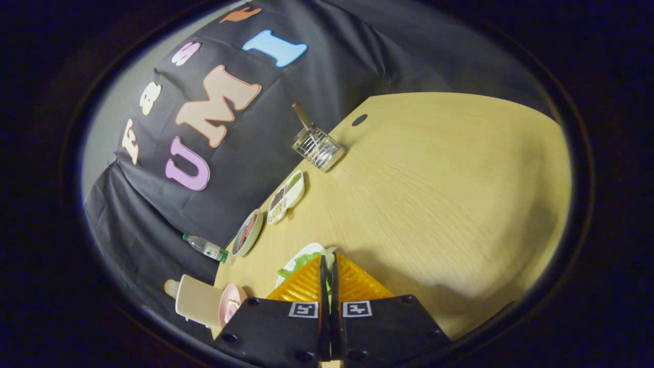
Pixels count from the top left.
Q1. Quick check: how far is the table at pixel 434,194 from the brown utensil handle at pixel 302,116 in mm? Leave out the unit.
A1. 276

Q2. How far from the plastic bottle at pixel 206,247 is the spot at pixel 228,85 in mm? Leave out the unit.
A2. 762

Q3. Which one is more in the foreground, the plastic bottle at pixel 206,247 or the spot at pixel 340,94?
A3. plastic bottle at pixel 206,247

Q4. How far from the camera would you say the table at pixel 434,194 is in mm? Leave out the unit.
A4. 143

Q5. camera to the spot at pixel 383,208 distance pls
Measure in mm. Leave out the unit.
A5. 186

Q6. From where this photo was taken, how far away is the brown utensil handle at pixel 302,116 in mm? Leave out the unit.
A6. 294

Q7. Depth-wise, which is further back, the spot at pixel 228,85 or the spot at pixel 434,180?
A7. spot at pixel 228,85

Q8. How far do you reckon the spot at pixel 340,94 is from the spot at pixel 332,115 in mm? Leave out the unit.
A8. 105

